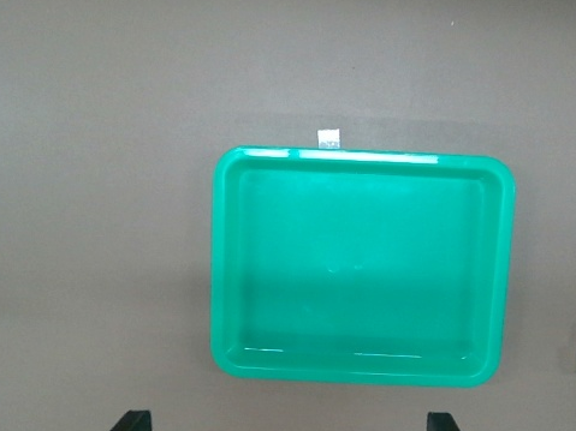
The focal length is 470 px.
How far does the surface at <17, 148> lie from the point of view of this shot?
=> about 567 mm
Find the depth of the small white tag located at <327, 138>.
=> about 537 mm
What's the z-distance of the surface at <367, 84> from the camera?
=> about 530 mm
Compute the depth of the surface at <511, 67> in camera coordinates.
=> about 516 mm
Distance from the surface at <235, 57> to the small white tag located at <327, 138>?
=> about 138 mm
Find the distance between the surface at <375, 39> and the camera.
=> about 527 mm
